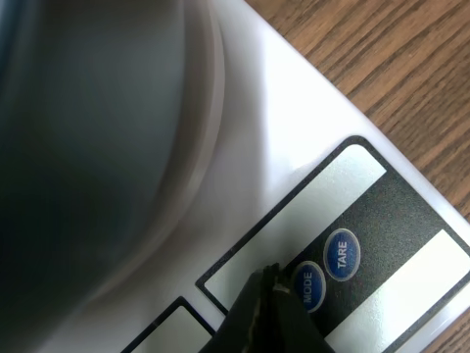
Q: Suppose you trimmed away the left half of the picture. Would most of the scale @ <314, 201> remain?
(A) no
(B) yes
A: (B)
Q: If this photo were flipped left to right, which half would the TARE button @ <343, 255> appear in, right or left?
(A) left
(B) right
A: (A)
